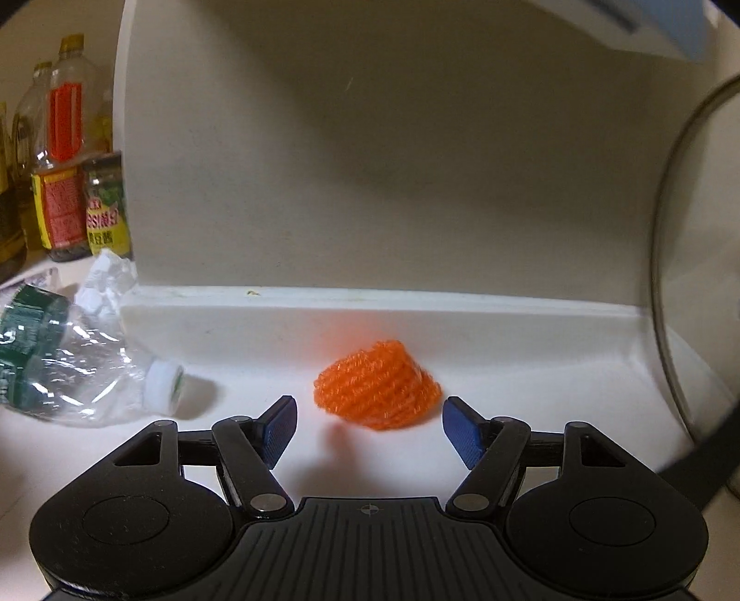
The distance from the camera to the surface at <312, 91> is 14.5 cm.
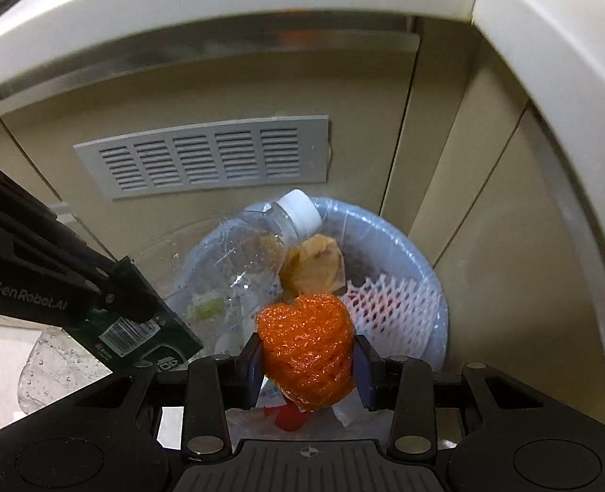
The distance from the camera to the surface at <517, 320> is 18.2 cm.
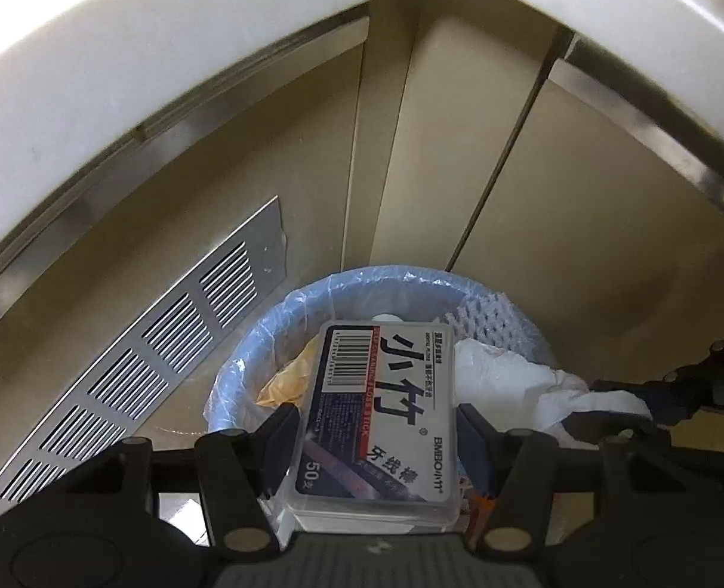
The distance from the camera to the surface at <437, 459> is 12.9 cm.
